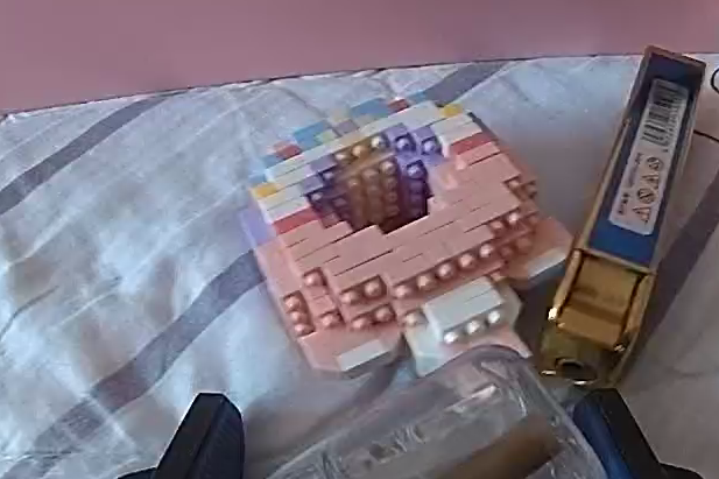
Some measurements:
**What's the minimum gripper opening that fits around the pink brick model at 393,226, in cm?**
4.9

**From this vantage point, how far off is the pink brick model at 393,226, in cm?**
12.5

